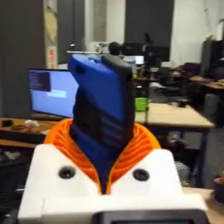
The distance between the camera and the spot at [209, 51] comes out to 641 centimeters.
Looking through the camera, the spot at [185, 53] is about 720 centimeters away.
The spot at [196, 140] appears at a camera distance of 311 centimeters.
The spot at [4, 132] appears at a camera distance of 159 centimeters.
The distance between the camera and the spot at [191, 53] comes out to 719 centimeters.
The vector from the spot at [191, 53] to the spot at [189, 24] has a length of 87 centimeters.
